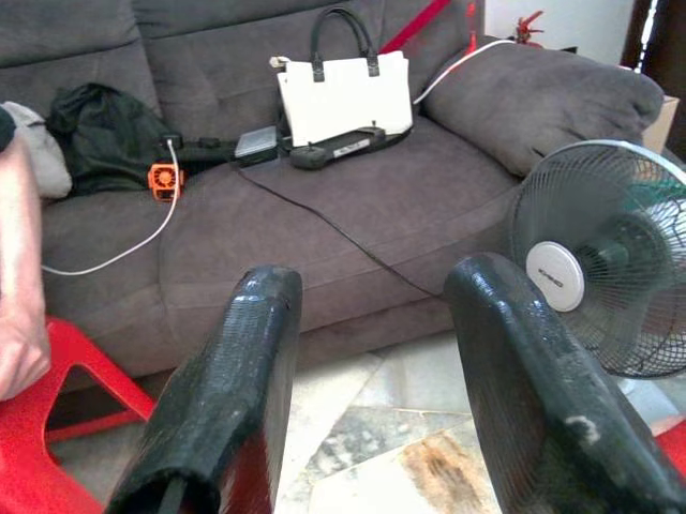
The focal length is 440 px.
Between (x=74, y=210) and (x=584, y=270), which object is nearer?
(x=584, y=270)

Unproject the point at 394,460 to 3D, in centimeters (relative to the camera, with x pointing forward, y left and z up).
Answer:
(83.0, -9.0, -38.7)

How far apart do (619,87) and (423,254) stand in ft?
1.415

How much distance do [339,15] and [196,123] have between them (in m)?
0.431

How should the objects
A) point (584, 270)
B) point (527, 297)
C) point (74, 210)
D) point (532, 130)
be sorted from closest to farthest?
point (527, 297), point (584, 270), point (532, 130), point (74, 210)

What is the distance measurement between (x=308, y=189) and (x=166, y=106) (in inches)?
19.40

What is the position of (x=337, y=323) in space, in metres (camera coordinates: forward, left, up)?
(0.874, 0.021, -0.131)

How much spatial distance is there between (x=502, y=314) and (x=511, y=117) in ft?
2.674

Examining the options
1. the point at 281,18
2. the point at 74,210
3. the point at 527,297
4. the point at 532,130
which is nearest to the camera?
the point at 527,297

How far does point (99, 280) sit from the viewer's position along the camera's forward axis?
29.72 inches

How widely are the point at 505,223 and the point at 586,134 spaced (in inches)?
7.61

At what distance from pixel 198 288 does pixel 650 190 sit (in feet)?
2.210

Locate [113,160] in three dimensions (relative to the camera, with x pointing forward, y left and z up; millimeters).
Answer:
(974, 529, 223)

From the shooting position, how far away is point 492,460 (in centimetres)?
7.9

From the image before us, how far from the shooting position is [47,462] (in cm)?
55.5

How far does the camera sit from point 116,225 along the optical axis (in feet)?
2.779

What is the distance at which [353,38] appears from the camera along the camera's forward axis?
1.031 meters

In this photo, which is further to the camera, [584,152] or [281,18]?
[281,18]

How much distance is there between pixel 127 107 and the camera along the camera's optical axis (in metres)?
0.992

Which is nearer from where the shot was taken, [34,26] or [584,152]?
[584,152]

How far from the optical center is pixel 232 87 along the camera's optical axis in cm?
104.1

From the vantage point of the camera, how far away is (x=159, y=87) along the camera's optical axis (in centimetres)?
105.1

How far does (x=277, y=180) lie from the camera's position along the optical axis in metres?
0.863
